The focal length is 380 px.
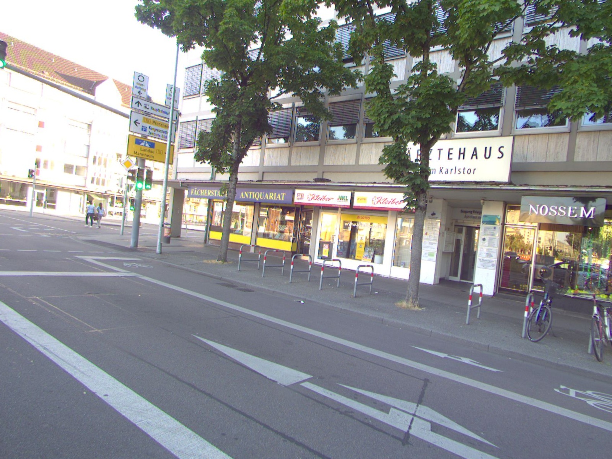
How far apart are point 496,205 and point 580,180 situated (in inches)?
89.5

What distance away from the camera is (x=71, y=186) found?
5345cm

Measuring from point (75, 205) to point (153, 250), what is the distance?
47.8 meters

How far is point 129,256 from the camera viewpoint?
13376 mm

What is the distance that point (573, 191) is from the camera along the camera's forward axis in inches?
358

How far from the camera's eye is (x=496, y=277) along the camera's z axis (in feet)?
39.2

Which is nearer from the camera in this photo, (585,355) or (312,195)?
(585,355)

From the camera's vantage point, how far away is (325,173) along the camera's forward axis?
53.0 ft

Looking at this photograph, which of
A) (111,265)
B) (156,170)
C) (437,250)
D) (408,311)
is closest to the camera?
(408,311)

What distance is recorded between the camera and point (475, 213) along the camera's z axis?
14260mm

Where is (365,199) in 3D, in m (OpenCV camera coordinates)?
(2.06, -1.01, 13.03)

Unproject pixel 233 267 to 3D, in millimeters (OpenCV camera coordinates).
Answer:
(-2389, 1222, 12585)

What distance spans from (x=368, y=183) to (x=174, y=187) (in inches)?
543

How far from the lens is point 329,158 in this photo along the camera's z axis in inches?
632

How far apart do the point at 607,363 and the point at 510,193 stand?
17.3 feet

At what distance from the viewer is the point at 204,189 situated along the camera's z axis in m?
18.6

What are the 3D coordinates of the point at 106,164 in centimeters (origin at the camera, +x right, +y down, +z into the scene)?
(-2965, -933, 5771)

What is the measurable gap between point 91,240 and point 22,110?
4368cm

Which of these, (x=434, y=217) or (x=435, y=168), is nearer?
(x=435, y=168)

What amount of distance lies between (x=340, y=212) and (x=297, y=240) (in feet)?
17.4

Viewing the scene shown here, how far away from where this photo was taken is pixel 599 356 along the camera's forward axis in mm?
5855

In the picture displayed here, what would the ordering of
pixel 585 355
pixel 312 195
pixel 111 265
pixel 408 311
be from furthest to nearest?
pixel 312 195
pixel 111 265
pixel 408 311
pixel 585 355

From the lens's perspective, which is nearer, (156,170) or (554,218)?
(554,218)
